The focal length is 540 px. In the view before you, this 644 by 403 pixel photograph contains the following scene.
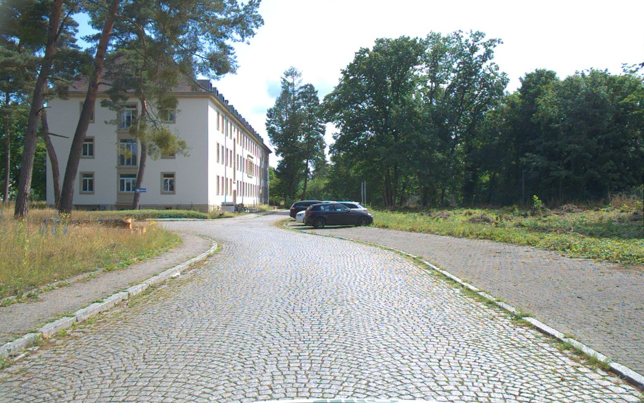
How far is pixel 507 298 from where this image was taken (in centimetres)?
895

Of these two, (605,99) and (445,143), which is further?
(445,143)

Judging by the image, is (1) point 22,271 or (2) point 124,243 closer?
(1) point 22,271

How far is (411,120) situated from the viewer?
68.5 metres

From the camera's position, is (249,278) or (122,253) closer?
(249,278)

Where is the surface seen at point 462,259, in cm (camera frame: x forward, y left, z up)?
(1492, -372, -161)

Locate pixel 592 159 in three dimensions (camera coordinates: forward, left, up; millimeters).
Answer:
(62688, -30732, 4331)

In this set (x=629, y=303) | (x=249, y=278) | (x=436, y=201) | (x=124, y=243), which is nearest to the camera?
(x=629, y=303)

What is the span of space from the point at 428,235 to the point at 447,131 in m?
49.4

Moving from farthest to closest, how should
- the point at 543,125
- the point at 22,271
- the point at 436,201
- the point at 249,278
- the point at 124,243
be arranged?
the point at 436,201
the point at 543,125
the point at 124,243
the point at 249,278
the point at 22,271

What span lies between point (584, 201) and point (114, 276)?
58.3m

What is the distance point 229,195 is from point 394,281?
60.3 meters

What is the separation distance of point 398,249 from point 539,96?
64029mm

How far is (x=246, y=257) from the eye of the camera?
50.4 feet

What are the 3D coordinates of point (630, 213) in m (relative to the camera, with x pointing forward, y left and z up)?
(46.98, -26.30, -1.26)

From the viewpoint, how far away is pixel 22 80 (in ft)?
131

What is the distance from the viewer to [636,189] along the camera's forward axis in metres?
58.7

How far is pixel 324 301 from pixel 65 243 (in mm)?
7572

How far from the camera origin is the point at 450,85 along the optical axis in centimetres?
7571

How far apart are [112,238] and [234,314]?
8.67m

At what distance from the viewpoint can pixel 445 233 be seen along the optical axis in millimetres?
25425

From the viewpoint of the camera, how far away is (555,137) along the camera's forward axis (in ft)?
225

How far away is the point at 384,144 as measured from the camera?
7706cm
